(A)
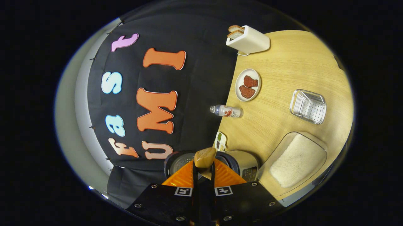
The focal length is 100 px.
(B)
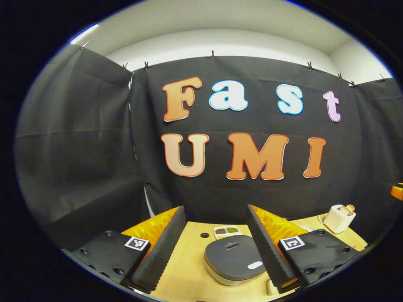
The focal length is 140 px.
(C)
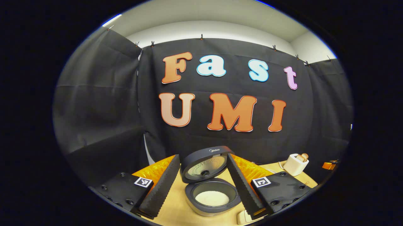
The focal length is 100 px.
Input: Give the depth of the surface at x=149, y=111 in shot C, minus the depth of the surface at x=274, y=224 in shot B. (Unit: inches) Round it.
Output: 30 inches.
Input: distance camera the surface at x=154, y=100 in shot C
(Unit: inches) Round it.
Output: 33 inches.
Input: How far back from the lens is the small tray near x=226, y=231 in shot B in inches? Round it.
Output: 28 inches.
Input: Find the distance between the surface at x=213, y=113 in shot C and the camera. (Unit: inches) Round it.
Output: 30 inches.
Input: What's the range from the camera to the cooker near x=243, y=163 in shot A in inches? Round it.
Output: 12 inches.
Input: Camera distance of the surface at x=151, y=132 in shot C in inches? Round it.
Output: 35 inches.
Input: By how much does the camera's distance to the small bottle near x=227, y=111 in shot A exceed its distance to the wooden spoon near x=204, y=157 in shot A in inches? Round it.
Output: 16 inches.
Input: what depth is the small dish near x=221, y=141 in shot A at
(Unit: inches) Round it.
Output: 29 inches.
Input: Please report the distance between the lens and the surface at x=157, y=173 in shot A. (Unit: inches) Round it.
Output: 36 inches.
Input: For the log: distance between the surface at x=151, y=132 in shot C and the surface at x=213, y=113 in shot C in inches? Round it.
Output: 25 inches.
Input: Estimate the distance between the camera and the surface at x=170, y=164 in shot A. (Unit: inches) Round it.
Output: 14 inches.
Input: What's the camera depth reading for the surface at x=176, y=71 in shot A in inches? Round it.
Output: 24 inches.
